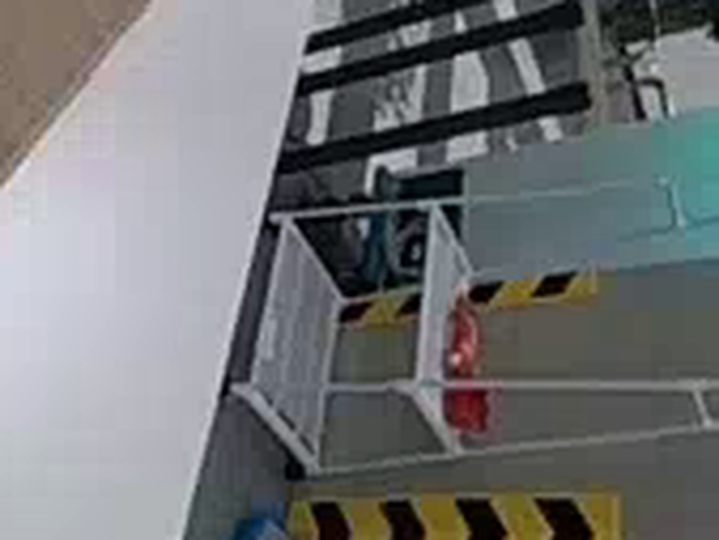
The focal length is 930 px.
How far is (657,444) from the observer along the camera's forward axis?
2.22 m

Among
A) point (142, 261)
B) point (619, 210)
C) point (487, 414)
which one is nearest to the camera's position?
point (142, 261)

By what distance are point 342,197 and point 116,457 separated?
2529mm

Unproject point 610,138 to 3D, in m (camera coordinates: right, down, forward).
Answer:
(0.727, -0.397, 2.849)

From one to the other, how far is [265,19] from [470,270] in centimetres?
180.0

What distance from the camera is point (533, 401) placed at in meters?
2.39

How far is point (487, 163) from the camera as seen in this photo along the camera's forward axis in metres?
2.96

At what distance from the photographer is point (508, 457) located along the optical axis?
2.32 meters

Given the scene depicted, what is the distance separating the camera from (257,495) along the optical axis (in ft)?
7.57

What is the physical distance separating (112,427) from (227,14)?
15.16 inches

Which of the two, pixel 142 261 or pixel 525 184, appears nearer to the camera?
pixel 142 261

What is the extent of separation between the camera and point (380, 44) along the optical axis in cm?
369.1

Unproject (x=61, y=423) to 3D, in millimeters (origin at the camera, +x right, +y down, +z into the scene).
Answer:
(-167, 86, 507)

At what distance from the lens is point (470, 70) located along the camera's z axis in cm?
506.1

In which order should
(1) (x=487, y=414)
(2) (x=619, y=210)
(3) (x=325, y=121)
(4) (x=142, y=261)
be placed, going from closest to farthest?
(4) (x=142, y=261) < (1) (x=487, y=414) < (2) (x=619, y=210) < (3) (x=325, y=121)

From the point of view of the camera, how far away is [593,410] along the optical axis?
2324 millimetres

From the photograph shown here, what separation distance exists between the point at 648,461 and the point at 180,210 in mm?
1783

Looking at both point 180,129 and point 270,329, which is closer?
point 180,129

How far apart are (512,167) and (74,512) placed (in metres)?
2.52

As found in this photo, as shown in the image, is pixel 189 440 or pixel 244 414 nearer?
pixel 189 440

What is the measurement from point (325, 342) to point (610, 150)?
1010 mm

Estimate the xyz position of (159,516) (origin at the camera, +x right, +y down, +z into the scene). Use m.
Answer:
(-0.126, 0.153, 0.581)

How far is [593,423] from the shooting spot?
2.30 metres
